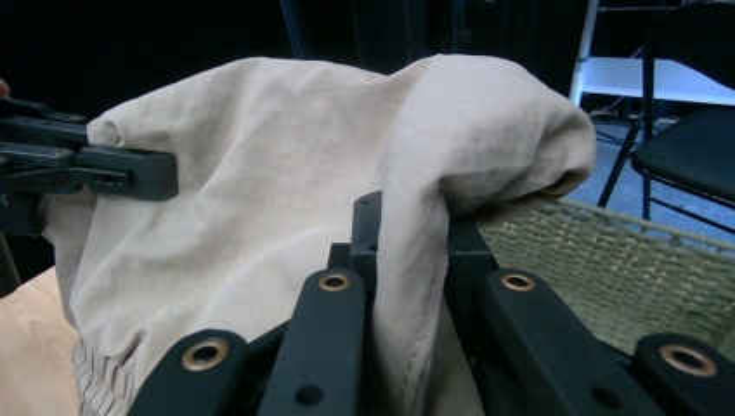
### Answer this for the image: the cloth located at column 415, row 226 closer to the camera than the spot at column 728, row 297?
Yes.

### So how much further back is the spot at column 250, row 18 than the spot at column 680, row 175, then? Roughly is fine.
60cm.

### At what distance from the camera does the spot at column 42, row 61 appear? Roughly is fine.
91cm.

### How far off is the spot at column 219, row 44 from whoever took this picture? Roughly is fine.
134cm.

